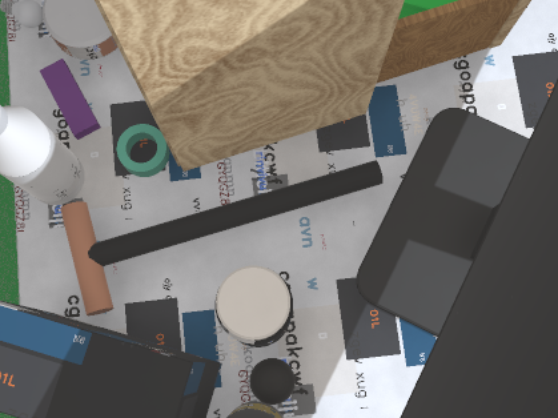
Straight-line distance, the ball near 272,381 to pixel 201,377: 11.1 centimeters.
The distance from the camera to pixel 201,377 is 48.5 centimeters.
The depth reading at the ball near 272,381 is 57.9 centimeters.
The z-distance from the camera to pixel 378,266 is 63.7 centimeters.
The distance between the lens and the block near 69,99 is 67.3 centimeters.
